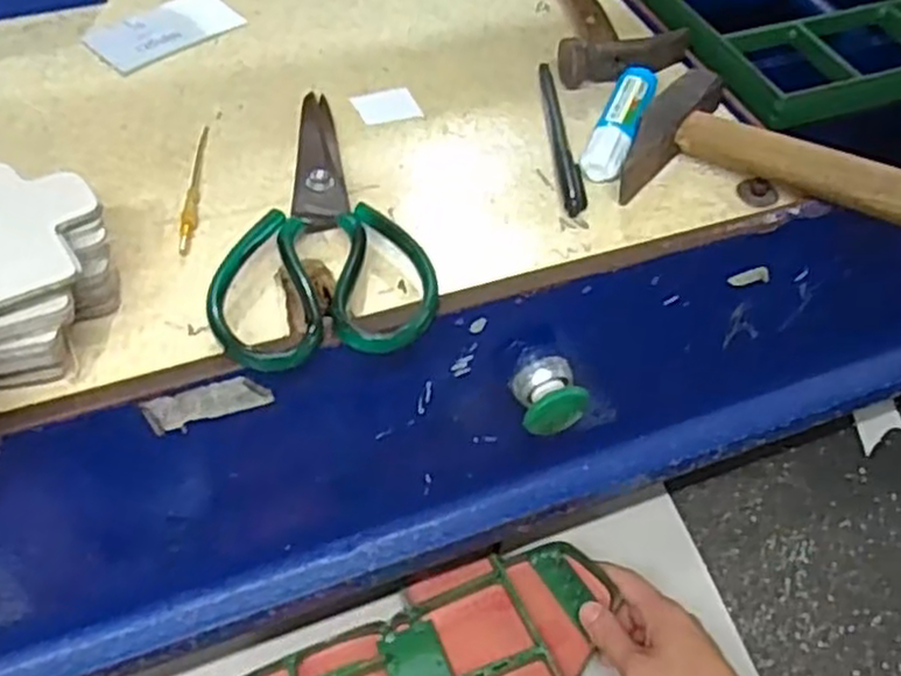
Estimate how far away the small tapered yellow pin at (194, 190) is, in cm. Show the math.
Edges: (202, 128), (186, 256)
Real size parallel to the image plane ≈ 7.0 cm
Size in the image = √((202 − 186)² + (256 − 128)²) = 129 px
Focal length ≈ 830 px
Distance = focal length × real size / size in the image = 830 × 7.0 / 129 = 45.0 cm
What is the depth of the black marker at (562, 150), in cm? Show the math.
Edges: (542, 63), (578, 215)
Real size parallel to the image plane ≈ 9.3 cm
Size in the image = √((578 − 542)² + (215 − 63)²) = 156 px
Distance = focal length × real size / size in the image = 830 × 9.3 / 156 = 49.5 cm
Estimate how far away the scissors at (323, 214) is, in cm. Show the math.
Edges: (308, 93), (307, 359)
Real size parallel to the image plane ≈ 13.9 cm
Size in the image = √((308 − 307)² + (359 − 93)²) = 266 px
Distance = focal length × real size / size in the image = 830 × 13.9 / 266 = 43.4 cm
